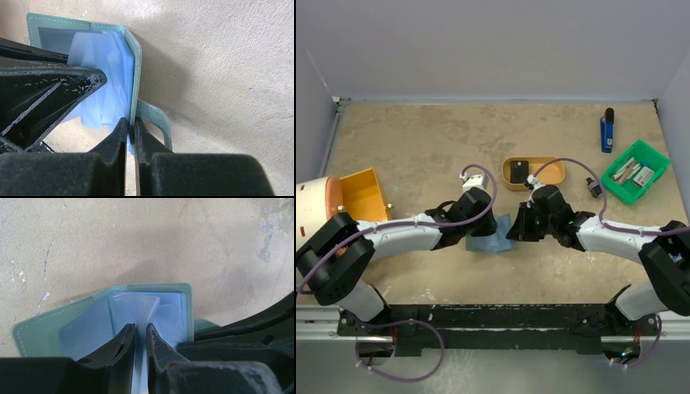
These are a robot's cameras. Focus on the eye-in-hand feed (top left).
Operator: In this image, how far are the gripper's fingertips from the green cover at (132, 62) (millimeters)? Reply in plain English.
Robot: Roughly 53 mm.
